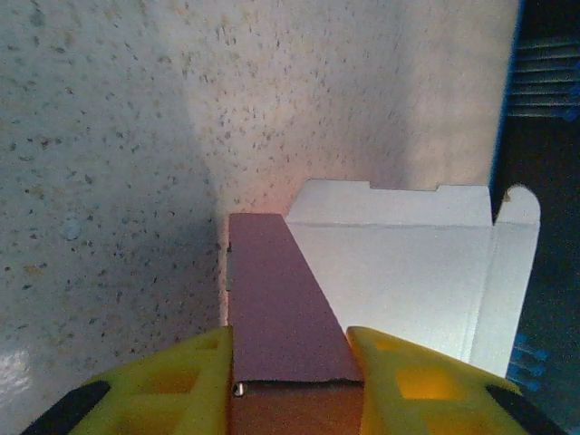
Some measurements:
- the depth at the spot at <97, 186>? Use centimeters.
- 14 cm
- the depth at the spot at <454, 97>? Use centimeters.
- 41 cm
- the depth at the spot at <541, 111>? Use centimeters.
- 60 cm
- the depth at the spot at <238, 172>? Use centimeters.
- 19 cm
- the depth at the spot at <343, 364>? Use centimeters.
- 7 cm
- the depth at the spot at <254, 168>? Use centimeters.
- 20 cm
